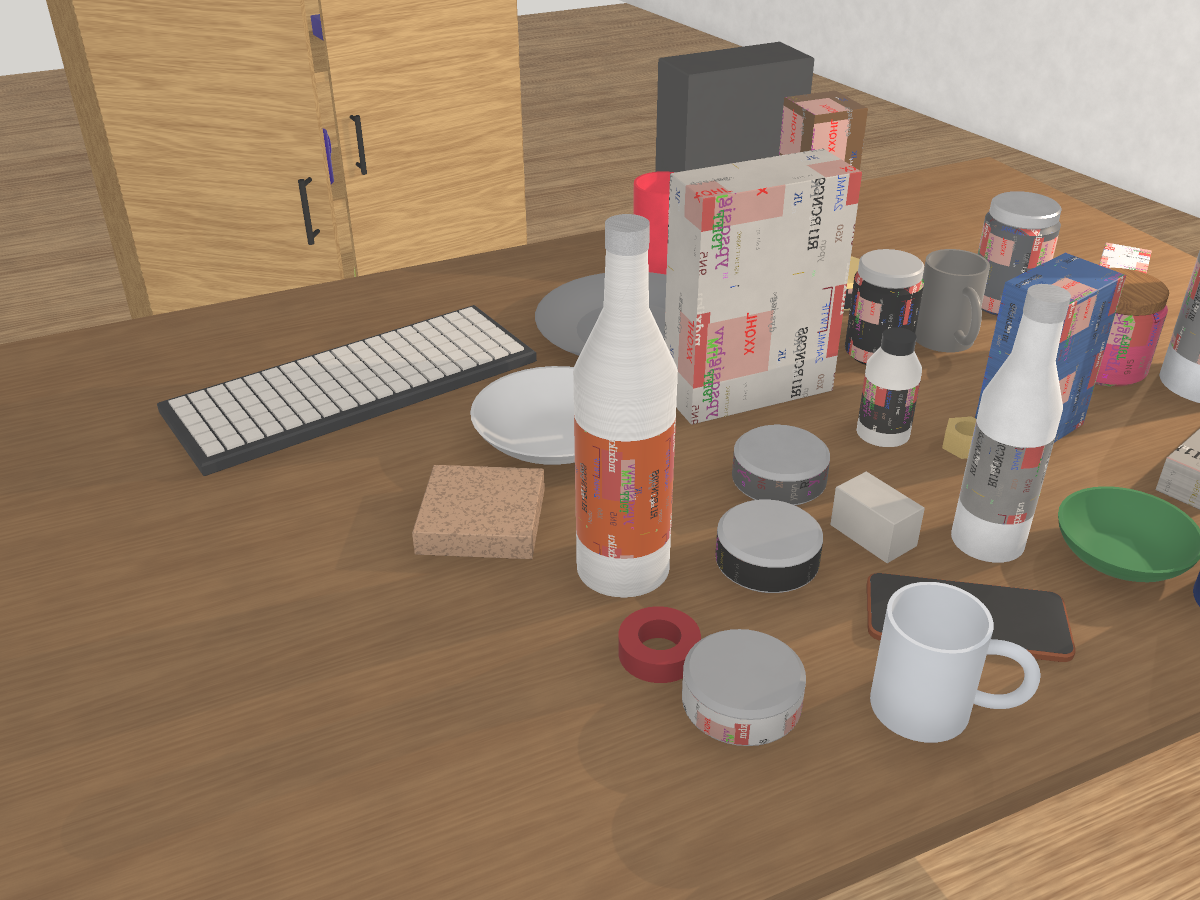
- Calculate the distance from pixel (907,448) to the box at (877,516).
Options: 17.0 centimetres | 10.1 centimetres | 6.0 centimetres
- 17.0 centimetres
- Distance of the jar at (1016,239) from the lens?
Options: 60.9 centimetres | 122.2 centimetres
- 122.2 centimetres
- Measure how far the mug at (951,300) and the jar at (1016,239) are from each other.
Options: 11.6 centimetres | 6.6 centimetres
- 11.6 centimetres
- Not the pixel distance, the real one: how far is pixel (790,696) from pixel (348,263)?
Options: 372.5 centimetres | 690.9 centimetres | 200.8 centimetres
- 200.8 centimetres
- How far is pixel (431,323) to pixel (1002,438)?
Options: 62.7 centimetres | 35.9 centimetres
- 62.7 centimetres
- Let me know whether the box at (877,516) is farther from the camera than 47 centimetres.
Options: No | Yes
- Yes
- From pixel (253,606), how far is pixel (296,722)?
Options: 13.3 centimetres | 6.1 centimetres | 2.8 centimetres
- 13.3 centimetres
